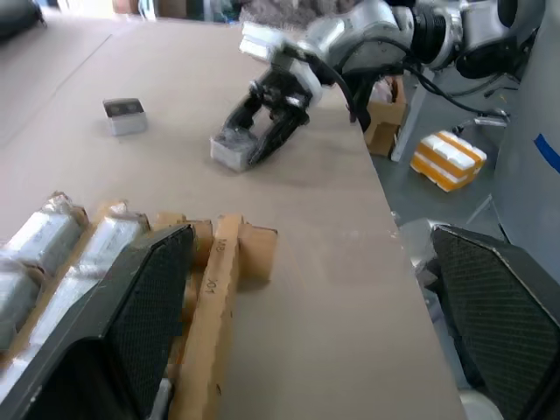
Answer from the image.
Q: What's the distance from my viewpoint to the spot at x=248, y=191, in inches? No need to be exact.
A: Around 13 in
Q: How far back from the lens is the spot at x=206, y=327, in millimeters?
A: Around 182 mm
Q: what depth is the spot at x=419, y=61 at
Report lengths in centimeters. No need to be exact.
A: Around 39 cm
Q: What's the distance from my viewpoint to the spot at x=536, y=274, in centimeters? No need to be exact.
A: Around 7 cm
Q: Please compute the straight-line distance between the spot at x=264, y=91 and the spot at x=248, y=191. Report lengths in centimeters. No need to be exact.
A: Around 10 cm
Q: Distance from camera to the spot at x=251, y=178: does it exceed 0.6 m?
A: No
